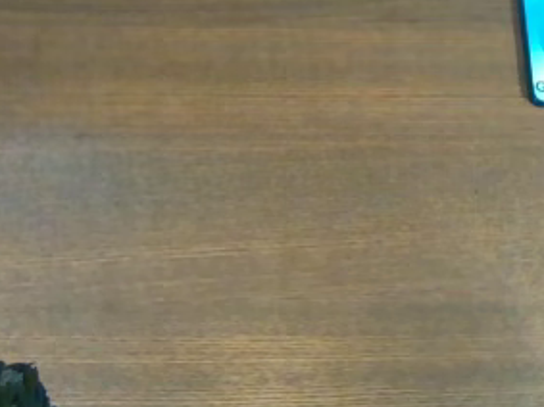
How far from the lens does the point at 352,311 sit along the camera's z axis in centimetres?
38.6

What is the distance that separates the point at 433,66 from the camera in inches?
17.24

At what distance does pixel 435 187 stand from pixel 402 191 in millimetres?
23

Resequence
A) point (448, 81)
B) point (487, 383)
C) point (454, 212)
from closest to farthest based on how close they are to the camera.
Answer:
point (487, 383) → point (454, 212) → point (448, 81)

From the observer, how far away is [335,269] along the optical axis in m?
0.395

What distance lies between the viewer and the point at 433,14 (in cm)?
45.1

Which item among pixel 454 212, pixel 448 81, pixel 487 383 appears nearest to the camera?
pixel 487 383

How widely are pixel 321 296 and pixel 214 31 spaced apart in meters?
0.203

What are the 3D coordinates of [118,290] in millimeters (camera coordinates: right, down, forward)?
(-91, 52, 394)

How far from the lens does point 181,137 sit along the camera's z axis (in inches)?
16.67

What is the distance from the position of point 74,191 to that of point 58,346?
96 millimetres

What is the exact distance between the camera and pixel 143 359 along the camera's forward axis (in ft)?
1.251

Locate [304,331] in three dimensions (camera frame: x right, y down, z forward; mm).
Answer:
(21, 77, 384)

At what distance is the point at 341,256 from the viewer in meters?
0.397

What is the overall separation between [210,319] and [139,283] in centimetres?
4.9

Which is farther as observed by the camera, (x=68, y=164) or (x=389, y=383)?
(x=68, y=164)

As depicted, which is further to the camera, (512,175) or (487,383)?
(512,175)

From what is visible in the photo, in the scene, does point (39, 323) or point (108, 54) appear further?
point (108, 54)

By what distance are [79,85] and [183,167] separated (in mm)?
93

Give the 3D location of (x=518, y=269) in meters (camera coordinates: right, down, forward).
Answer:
(0.160, 0.043, 0.391)

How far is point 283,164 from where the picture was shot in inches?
16.40

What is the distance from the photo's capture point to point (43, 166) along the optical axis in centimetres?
41.9

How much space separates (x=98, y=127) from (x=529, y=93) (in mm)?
300
